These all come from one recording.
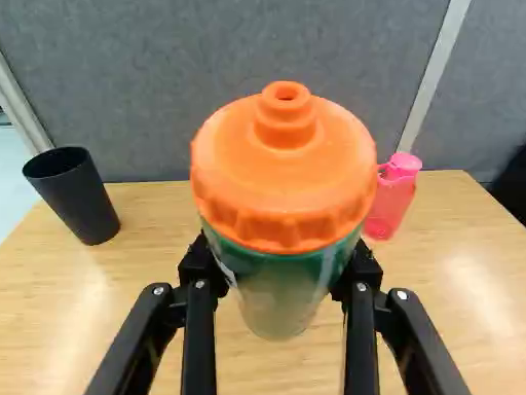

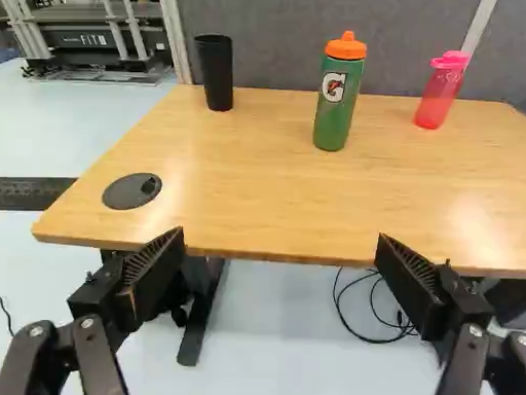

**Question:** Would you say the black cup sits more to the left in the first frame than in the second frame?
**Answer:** yes

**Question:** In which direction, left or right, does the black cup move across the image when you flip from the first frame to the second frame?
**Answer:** right

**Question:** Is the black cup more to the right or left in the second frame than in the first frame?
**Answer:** right

